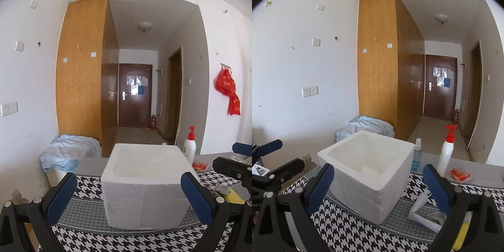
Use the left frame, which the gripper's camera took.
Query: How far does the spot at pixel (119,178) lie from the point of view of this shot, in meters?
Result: 0.200 m
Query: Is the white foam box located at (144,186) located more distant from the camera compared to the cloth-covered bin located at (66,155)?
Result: no
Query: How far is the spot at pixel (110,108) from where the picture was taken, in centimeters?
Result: 223.1 cm
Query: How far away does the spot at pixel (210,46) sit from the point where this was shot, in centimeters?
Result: 107.7 cm
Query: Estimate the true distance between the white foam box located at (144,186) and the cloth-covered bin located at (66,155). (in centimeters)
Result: 107.3 cm
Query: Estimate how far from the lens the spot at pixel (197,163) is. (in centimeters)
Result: 48.6 cm
